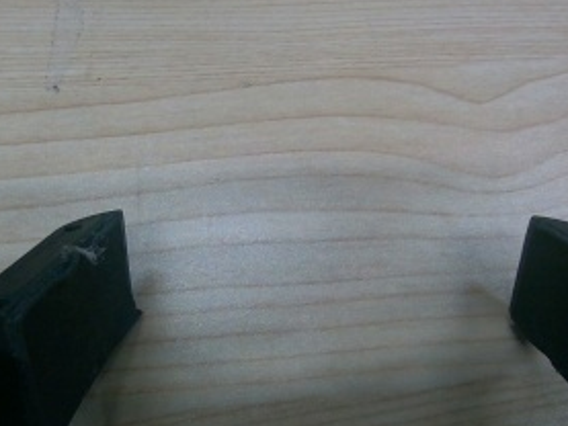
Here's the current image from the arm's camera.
What's the distance to the spot at column 552, row 87 from the camera position in metres? Digits only.
0.131

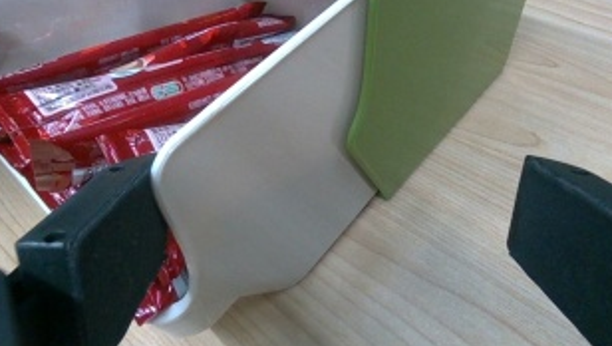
What's the distance to the spot at column 132, row 74 from the camera position in metres? Digits only.
0.171

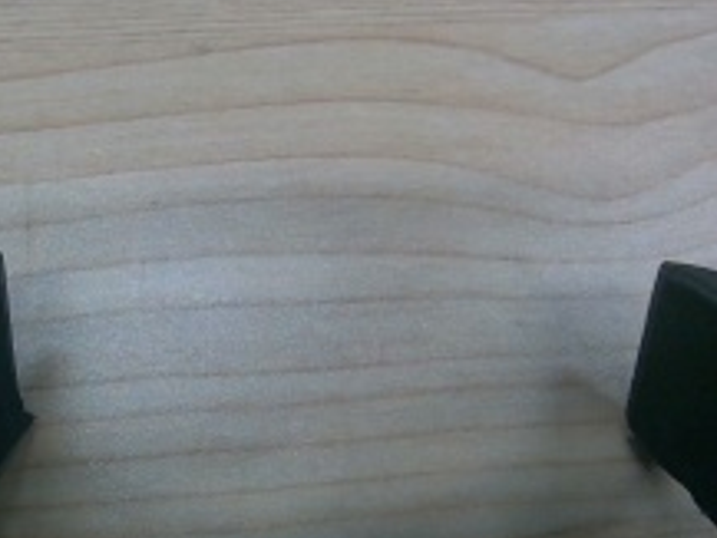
What's the distance to the spot at column 110, row 90 from the camera position in metres? Digits only.
0.120

